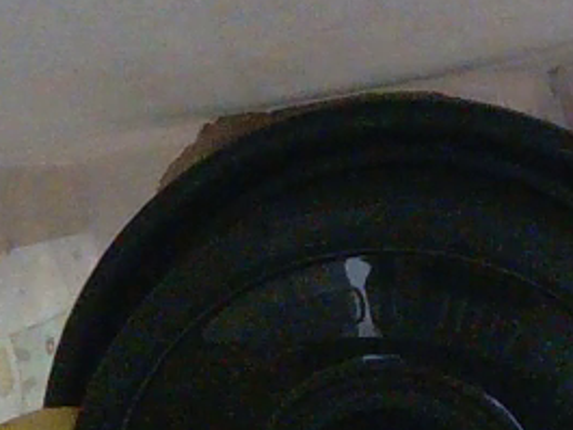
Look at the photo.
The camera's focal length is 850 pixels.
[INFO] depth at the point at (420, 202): 8 centimetres
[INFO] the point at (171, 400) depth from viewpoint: 8 centimetres
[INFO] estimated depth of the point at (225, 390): 8 centimetres
